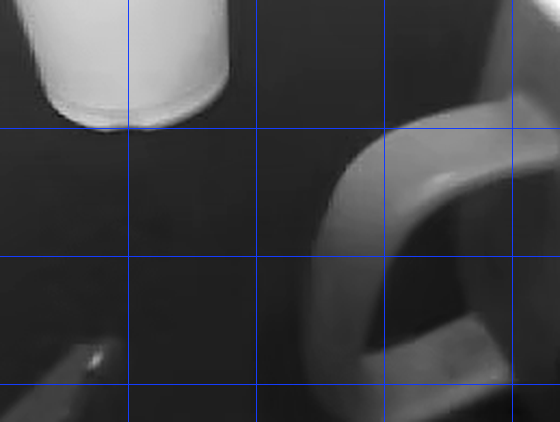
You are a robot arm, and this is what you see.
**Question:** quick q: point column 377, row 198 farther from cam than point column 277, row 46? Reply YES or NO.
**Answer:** NO

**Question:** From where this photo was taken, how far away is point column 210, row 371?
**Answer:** That's 19.9 cm.

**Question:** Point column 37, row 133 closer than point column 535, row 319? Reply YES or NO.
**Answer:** NO

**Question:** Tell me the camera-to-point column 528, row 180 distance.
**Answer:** Around 15.5 cm.

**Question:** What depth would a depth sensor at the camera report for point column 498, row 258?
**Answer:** Roughly 17.0 cm.

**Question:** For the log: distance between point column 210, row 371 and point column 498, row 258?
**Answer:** Roughly 6.0 cm.

